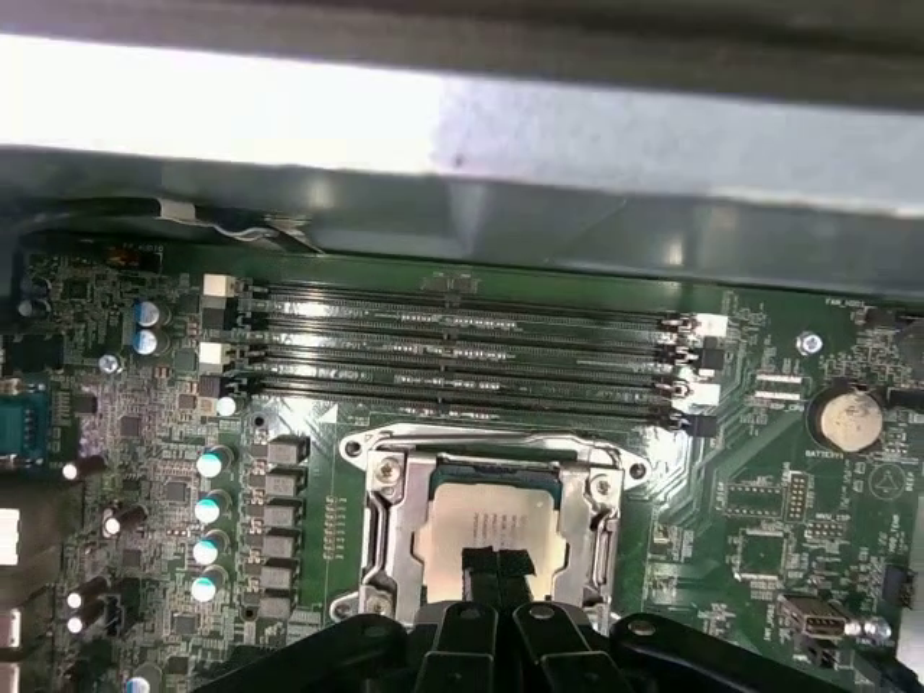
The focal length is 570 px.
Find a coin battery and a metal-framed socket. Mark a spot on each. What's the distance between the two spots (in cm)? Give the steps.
Coin battery: at (845, 419), depth ≈ 18.5 cm
Metal-framed socket: at (378, 506), depth ≈ 18.8 cm
Difference in the image plane ≈ 15.6 cm
Depth difference = 18.8 − 18.5 = 0.3 cm
Straight-line distance = √(difference in the image plane² + depth difference²) = √(15.6² + 0.3²) = 15.6 cm
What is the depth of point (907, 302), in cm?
18.2
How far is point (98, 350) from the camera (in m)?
0.190
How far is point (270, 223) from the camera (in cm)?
16.3
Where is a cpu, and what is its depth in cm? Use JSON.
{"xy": [474, 521], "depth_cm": 18.5}
